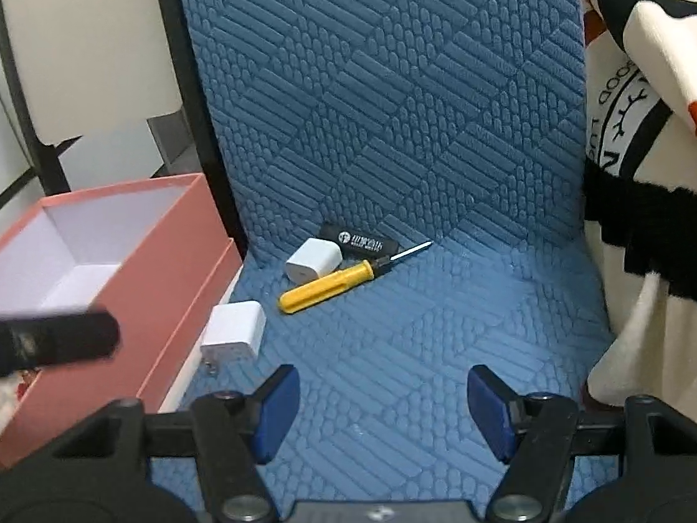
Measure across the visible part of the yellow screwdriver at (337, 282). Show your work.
Physical span: about 15.9 cm
Opposite edges: (280, 306), (430, 244)
Span in pixels = sqrt((430 - 280)^2 + (306 - 244)^2) = 162 px
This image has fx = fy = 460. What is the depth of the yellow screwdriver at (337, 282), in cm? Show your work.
Depth = focal length * physical span / span in pixels = 460 * 15.9 / 162 = 45.1 cm
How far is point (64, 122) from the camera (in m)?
0.46
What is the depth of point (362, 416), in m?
0.35
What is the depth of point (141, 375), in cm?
37.8
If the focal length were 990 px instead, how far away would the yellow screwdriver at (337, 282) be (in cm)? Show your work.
Depth = focal length * physical span / span in pixels = 990 * 15.9 / 162 = 97.2 cm
